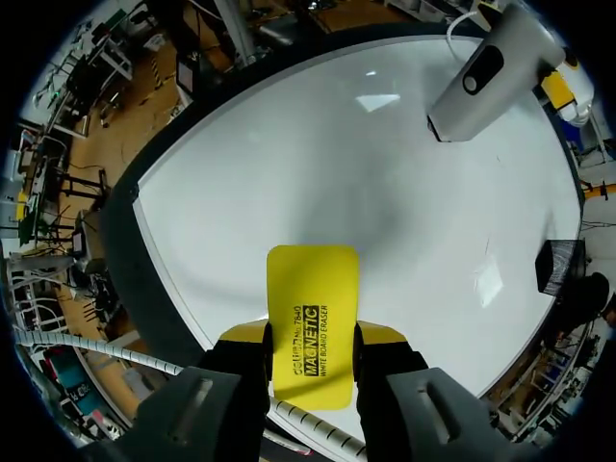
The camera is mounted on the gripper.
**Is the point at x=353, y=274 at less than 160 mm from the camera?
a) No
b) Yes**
b) Yes

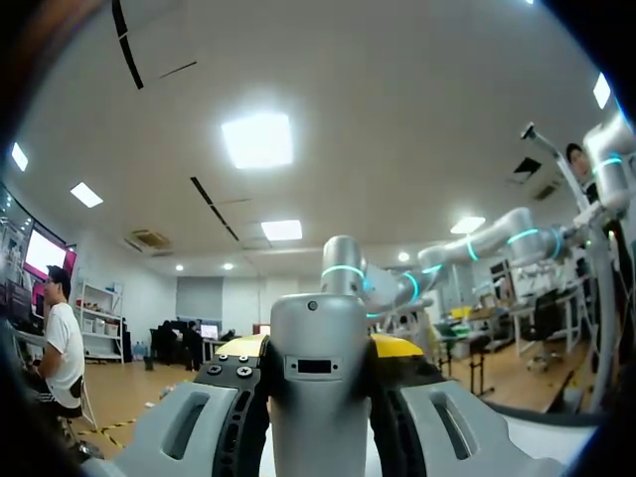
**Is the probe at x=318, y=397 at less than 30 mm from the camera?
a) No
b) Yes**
a) No

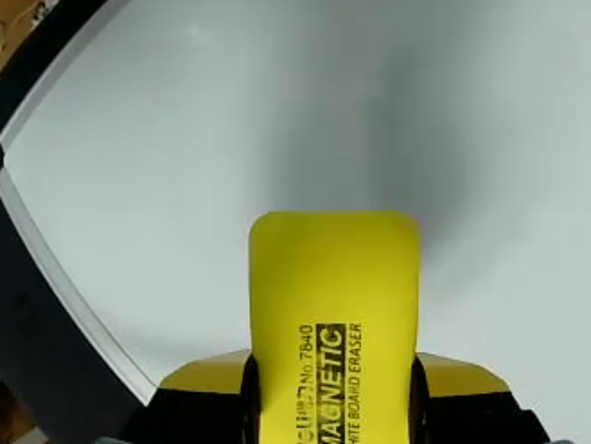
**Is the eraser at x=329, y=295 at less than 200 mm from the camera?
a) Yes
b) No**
a) Yes

